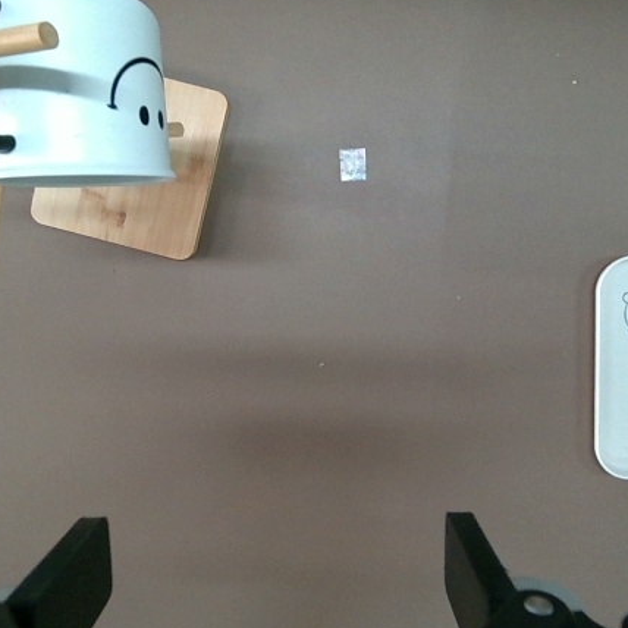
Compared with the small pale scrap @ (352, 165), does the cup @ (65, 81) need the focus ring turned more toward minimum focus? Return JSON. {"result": "yes"}
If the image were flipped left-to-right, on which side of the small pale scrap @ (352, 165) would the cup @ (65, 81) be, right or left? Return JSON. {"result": "right"}
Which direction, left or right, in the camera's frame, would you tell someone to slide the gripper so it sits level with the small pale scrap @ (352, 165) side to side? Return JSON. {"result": "right"}
